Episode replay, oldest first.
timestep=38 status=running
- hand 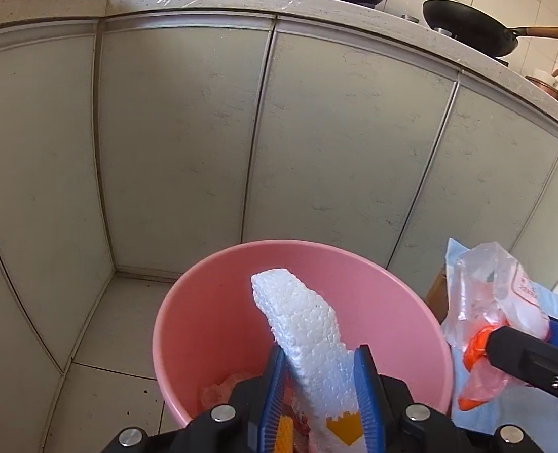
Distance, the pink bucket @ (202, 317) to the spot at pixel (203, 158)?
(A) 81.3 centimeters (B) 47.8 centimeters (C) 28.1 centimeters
B
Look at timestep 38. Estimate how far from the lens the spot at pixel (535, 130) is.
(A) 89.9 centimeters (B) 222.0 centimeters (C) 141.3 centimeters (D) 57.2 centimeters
D
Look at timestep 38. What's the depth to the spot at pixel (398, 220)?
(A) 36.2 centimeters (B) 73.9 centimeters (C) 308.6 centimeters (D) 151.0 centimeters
B
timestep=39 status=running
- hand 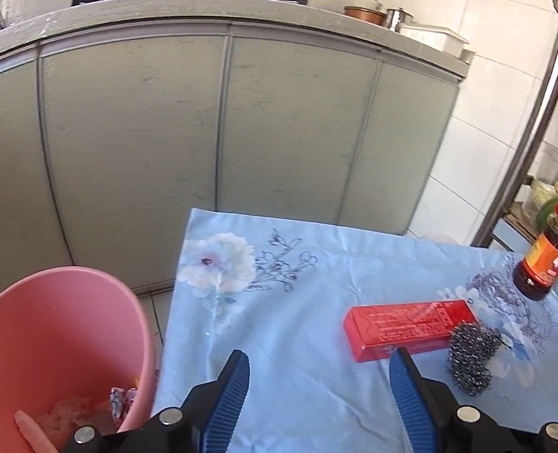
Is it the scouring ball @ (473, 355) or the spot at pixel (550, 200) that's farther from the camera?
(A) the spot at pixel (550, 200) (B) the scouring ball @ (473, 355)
A
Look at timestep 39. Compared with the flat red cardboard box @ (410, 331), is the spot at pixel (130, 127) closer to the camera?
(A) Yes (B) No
B
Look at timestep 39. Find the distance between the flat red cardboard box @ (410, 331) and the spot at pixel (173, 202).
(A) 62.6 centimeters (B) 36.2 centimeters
A
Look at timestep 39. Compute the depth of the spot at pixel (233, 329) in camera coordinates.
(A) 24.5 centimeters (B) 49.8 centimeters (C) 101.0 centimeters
A
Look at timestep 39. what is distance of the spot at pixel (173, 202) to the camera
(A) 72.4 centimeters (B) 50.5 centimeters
A
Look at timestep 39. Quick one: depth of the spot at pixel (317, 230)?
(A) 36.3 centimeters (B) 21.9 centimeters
A
